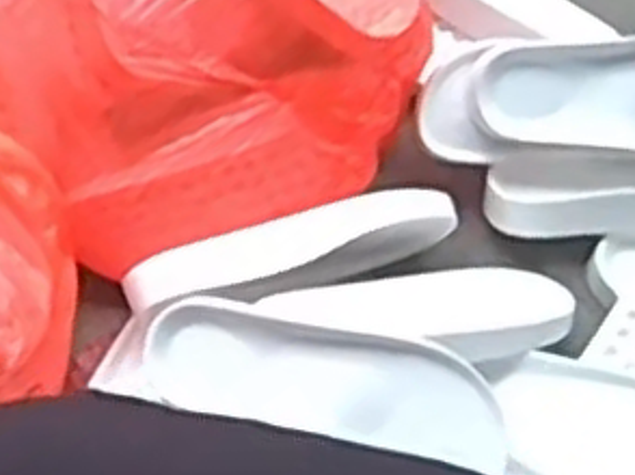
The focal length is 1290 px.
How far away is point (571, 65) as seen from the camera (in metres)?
0.962

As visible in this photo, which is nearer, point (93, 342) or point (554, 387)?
point (554, 387)

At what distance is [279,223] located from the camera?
94.5 cm

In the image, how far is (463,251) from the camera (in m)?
1.022

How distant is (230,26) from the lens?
94.9 centimetres

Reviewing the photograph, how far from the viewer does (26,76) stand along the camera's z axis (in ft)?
3.026

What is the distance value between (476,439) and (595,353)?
151 millimetres

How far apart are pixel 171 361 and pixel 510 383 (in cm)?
23.8

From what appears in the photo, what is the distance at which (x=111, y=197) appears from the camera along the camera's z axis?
0.924 metres

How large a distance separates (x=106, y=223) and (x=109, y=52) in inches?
4.88

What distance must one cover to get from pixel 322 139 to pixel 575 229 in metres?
0.218

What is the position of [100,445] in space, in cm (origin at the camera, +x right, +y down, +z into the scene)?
(-7.7, 7.4, 46.1)

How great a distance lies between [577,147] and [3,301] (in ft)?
1.439

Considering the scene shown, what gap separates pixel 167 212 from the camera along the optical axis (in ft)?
3.061

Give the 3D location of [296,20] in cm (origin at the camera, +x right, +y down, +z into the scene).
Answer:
(-1.5, -15.7, 93.3)

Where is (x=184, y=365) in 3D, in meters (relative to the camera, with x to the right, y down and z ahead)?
(-0.087, 0.084, 0.842)

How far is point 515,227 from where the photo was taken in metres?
1.007

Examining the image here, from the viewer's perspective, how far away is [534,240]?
1004 mm

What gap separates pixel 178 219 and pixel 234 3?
16.4cm
